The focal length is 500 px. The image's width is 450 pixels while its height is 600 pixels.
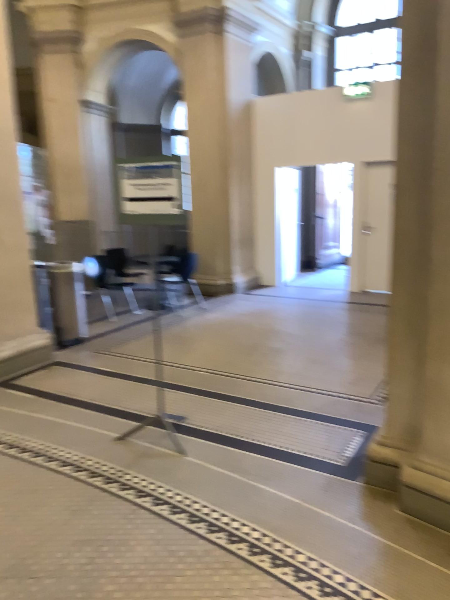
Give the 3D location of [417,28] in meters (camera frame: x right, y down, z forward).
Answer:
(0.86, -1.18, 2.23)

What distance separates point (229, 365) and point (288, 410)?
109cm

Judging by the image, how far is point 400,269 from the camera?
2.51 m

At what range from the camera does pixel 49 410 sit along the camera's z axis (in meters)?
3.81

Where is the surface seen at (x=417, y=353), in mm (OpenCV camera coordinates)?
(984, 308, 2557)

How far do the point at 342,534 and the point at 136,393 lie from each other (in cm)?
219

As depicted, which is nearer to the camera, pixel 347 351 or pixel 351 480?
pixel 351 480

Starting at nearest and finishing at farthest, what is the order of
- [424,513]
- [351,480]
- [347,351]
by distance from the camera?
[424,513] < [351,480] < [347,351]

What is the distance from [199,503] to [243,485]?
0.93 ft

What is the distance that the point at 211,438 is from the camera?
3285 mm

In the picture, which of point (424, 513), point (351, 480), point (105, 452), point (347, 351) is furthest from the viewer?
point (347, 351)

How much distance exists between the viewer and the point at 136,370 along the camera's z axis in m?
4.62

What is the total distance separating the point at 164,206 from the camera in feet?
10.0

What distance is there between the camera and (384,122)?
2.45m

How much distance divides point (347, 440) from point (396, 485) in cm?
66

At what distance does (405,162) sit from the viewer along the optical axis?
241 cm

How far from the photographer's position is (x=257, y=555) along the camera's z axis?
220cm

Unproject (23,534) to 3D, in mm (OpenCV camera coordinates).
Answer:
(-959, 1153, 2400)

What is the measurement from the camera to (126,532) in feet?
7.85

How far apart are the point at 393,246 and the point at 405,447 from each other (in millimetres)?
1074

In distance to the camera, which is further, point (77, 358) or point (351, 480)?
point (77, 358)

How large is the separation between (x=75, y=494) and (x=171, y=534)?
25.8 inches

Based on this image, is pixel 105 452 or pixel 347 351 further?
pixel 347 351
